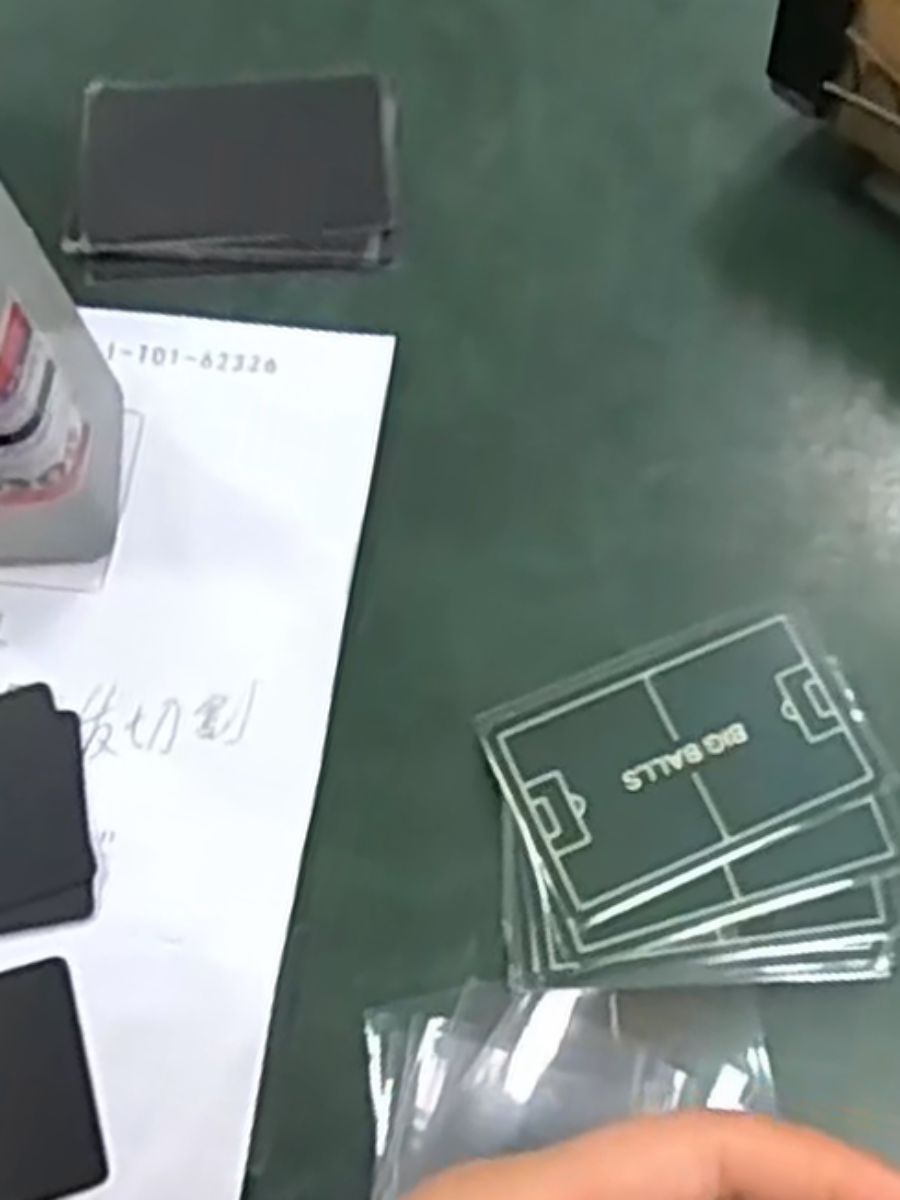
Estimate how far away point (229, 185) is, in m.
0.39
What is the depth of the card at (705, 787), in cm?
32.8
